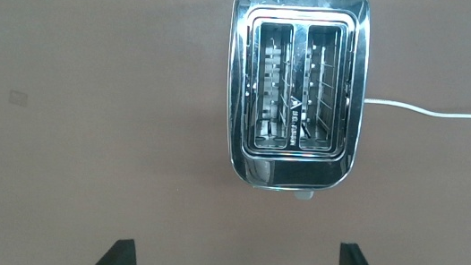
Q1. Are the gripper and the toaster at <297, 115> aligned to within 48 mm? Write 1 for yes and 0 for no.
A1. 0

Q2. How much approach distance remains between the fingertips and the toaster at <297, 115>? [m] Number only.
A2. 0.240

